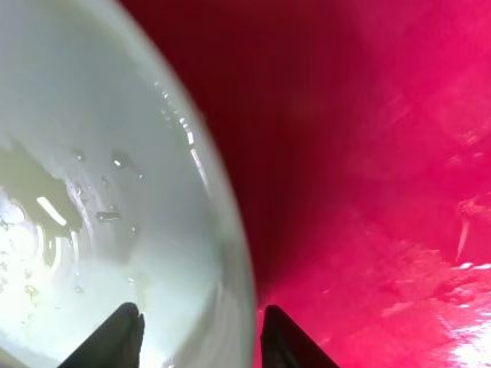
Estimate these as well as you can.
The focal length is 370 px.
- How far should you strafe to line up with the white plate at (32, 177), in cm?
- It comes to 5.1 cm left.
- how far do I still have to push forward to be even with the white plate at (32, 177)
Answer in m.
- That'd be 0.033 m.
